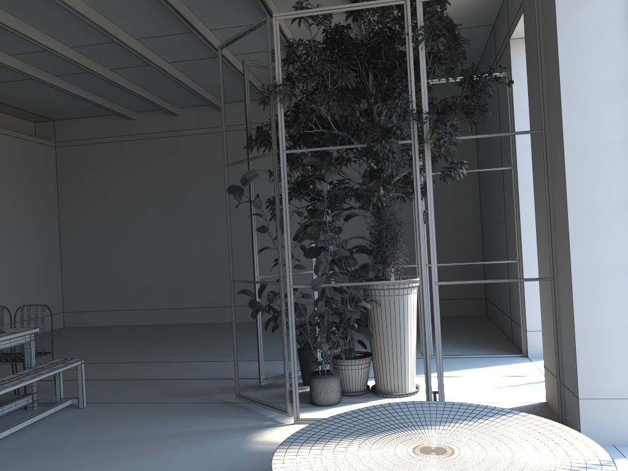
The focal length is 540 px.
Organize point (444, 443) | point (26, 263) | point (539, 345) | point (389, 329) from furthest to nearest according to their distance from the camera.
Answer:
point (26, 263) → point (539, 345) → point (389, 329) → point (444, 443)

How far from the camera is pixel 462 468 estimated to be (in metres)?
2.60

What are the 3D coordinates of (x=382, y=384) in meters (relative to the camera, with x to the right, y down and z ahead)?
(0.65, 1.41, 5.17)

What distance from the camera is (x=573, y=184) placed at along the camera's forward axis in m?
3.76

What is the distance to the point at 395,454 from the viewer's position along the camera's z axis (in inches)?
111

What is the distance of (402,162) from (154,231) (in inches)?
304

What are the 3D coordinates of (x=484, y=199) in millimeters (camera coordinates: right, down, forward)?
(2913, -612, 9276)

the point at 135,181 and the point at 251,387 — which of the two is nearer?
the point at 251,387

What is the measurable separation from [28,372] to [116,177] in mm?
6938

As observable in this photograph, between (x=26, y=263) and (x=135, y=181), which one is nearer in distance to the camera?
(x=26, y=263)

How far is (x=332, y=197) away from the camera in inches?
210

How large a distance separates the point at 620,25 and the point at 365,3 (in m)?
1.87

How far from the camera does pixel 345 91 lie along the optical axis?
4864 mm

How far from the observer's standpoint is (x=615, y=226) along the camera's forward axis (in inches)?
146

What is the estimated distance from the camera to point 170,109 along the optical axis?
10503 millimetres

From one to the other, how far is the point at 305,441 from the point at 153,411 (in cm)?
248

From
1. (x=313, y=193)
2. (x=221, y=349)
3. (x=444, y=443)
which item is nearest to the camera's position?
(x=444, y=443)

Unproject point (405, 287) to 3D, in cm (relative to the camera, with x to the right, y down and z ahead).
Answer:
(85, 48, 505)

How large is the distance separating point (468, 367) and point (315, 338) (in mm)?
1822

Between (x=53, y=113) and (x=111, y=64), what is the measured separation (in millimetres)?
3352

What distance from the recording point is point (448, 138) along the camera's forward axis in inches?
161

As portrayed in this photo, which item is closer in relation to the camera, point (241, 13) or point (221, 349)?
point (241, 13)

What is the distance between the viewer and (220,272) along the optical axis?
10740 mm
